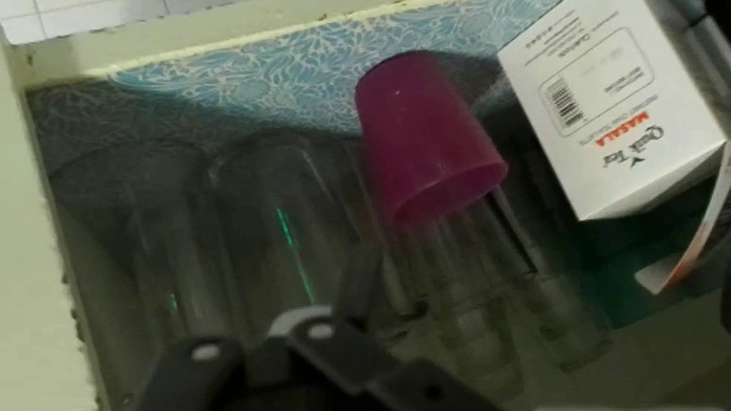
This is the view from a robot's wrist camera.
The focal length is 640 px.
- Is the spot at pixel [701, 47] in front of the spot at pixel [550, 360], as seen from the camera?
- yes
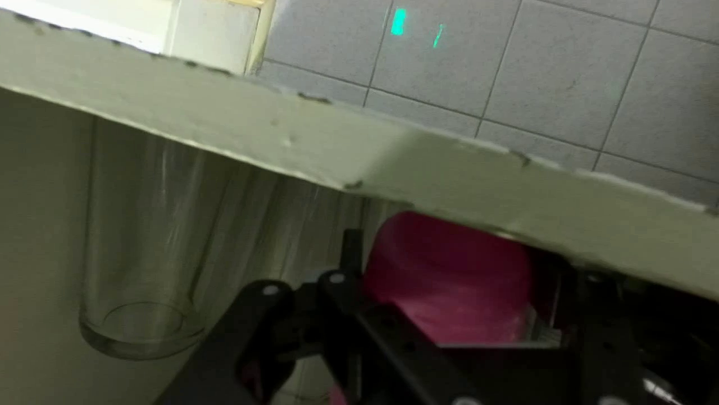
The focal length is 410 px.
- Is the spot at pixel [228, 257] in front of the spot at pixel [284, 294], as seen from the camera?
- no
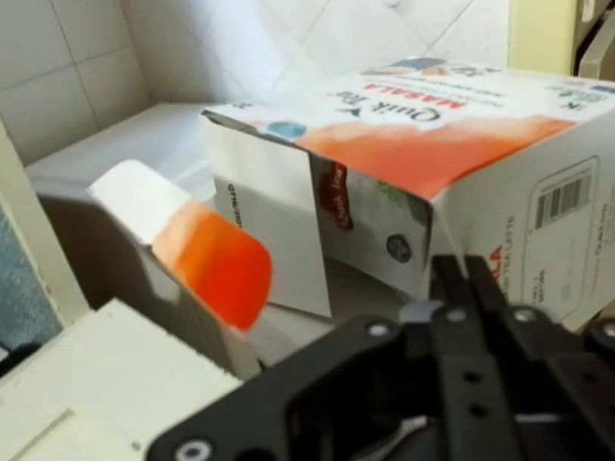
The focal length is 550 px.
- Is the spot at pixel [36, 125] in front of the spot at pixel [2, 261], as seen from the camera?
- no
